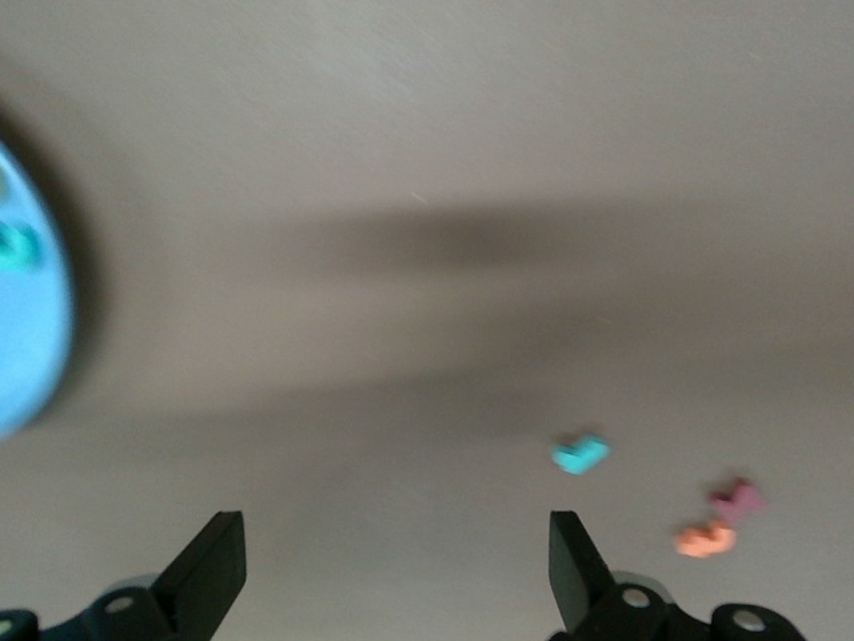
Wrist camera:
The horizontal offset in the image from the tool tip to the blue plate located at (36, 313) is 180 mm to the left.
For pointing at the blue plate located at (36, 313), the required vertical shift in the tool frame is up.
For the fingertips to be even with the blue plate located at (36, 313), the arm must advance 88 mm.
